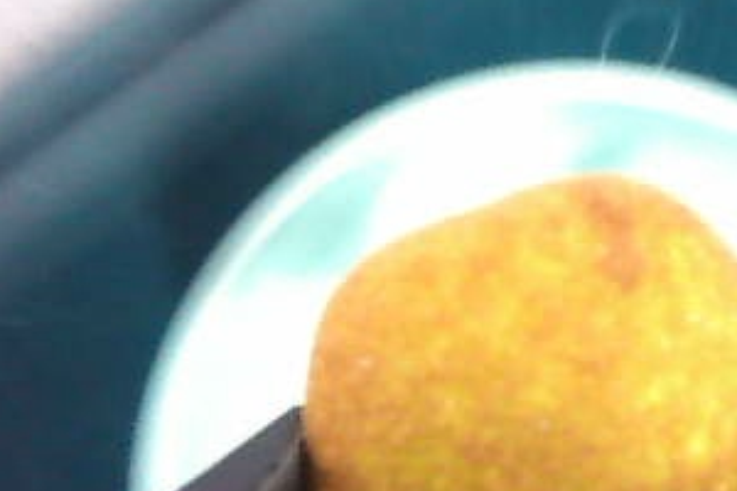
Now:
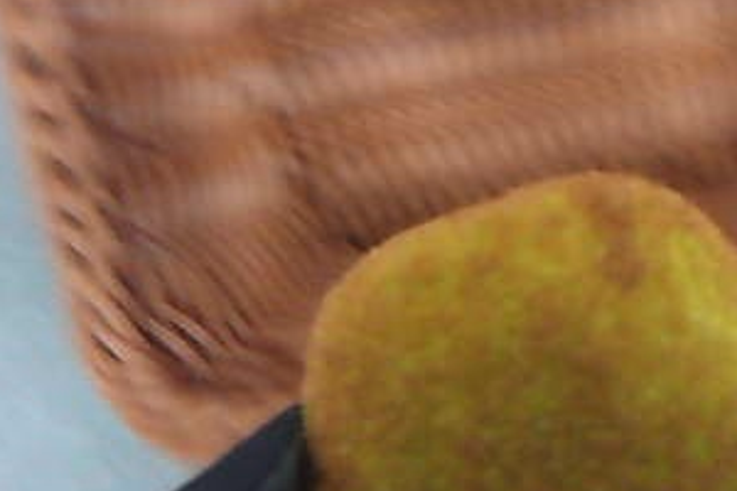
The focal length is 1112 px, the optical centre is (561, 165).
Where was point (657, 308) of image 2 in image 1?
moved
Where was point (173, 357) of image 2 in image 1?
out of view
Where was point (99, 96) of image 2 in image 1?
out of view
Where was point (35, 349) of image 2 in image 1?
out of view
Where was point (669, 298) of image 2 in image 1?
moved
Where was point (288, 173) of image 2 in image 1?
out of view
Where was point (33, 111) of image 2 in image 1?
out of view
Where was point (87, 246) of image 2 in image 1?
out of view
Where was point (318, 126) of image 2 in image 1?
out of view
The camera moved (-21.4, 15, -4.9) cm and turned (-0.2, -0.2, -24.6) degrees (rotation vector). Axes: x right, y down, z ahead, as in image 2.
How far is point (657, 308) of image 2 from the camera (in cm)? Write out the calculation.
In image 1: it moved, so can't triangulate
Depth ≈ 11.1 cm
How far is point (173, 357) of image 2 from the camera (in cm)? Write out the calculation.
In image 1: out of view, so can't triangulate
Depth ≈ 20.9 cm
